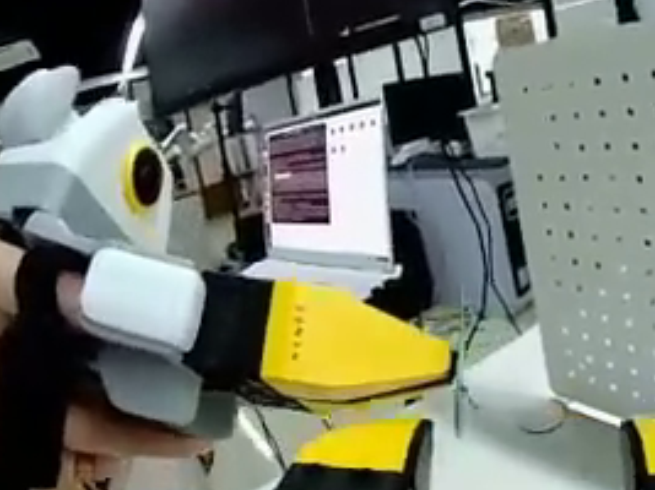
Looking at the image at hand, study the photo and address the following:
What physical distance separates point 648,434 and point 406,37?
568 mm

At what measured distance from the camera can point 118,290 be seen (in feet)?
0.411

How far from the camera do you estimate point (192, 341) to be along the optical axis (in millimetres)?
128

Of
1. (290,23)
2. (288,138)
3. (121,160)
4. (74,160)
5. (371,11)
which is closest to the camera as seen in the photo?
(74,160)

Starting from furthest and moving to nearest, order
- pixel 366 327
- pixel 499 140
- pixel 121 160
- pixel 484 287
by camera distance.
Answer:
pixel 484 287 → pixel 499 140 → pixel 121 160 → pixel 366 327

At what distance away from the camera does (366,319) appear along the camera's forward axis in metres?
0.129

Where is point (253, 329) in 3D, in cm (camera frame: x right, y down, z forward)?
(-1.9, 2.1, 12.9)

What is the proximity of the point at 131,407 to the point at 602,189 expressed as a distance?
1.202ft

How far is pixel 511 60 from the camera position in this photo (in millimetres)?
408

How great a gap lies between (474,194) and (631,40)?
7.373 ft

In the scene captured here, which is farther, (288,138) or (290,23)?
(288,138)

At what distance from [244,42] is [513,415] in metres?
0.621

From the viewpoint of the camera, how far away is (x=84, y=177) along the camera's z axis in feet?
0.546

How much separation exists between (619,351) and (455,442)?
0.203 metres

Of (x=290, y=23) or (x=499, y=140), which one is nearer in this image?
(x=290, y=23)

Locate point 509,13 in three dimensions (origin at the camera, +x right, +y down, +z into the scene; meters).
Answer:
(1.444, -1.960, 3.855)

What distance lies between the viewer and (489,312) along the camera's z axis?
2.670m

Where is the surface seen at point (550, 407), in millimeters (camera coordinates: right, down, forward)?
(228, 184, 508)

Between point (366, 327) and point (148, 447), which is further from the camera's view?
point (148, 447)

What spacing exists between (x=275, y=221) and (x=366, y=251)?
0.267 m

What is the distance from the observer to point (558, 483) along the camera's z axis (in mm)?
400

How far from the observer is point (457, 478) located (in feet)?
1.506

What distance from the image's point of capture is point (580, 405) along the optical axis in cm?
48.9
